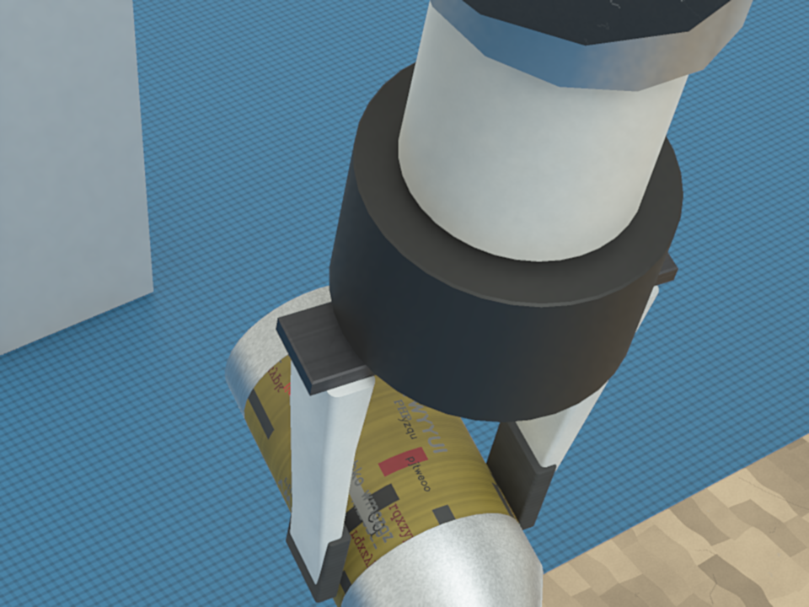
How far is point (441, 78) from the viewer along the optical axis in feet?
1.517

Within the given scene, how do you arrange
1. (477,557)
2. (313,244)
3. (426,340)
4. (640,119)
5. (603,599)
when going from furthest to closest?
1. (313,244)
2. (603,599)
3. (477,557)
4. (426,340)
5. (640,119)

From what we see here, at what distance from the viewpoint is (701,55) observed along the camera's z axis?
1.429ft

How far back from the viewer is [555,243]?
1.589 feet

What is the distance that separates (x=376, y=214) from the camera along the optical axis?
1.620ft

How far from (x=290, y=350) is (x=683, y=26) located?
0.182m

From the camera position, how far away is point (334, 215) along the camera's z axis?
2.425 meters

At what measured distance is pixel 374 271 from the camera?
0.502 metres

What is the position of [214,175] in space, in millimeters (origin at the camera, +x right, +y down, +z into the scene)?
(-212, -142, 2477)

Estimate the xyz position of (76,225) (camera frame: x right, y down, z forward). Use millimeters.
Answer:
(-325, -77, 2199)

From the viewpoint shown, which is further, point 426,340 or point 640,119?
point 426,340

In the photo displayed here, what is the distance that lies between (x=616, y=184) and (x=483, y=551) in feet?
0.549

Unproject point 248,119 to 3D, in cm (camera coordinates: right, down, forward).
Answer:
(-18.0, -21.2, 256.1)

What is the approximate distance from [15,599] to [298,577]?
0.253 m

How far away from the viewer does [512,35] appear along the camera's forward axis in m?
0.427

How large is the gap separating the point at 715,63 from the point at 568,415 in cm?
211.4

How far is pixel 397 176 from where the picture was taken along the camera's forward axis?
501mm

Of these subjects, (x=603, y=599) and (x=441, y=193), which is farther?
(x=603, y=599)

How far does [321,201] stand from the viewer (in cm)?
244.4

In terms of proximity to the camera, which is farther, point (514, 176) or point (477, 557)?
point (477, 557)

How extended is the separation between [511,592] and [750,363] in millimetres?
1667

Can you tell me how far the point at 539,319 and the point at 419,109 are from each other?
54 millimetres

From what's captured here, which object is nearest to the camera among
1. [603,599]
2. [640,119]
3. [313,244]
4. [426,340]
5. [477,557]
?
[640,119]
